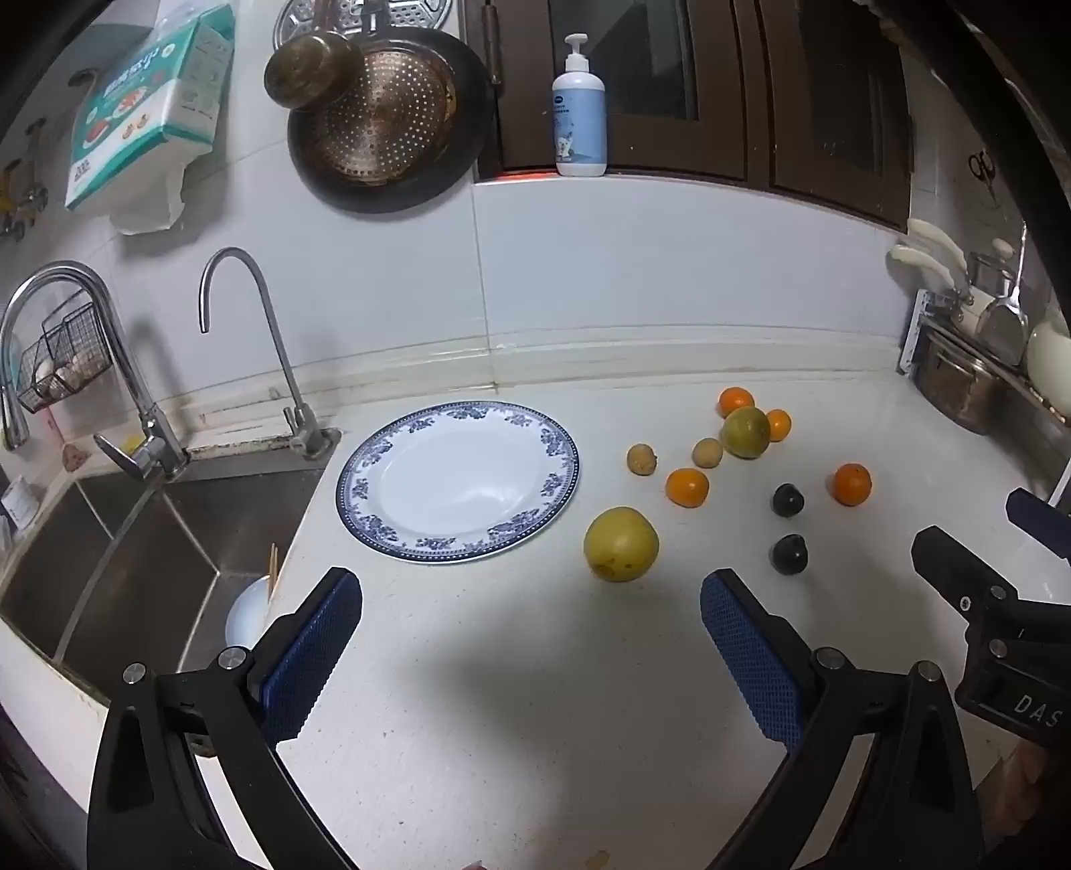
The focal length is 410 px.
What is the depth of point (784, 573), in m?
0.252
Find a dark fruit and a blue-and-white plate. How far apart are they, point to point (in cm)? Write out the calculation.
Dark fruit: at (790, 551), depth ~ 24.3 cm
Blue-and-white plate: at (455, 481), depth ~ 35.8 cm
Offset in the image plane ~ 25.3 cm
Depth offset = 35.8 - 24.3 = 11.5 cm
Distance = sqrt(offset in the image plane**2 + depth offset**2) = sqrt(25.3**2 + 11.5**2) = 27.8 cm
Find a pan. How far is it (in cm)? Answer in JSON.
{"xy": [410, 125], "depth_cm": 28.8}
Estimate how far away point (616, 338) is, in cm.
48.9
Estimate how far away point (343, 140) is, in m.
0.288
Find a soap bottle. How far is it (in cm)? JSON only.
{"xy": [586, 122], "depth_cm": 33.5}
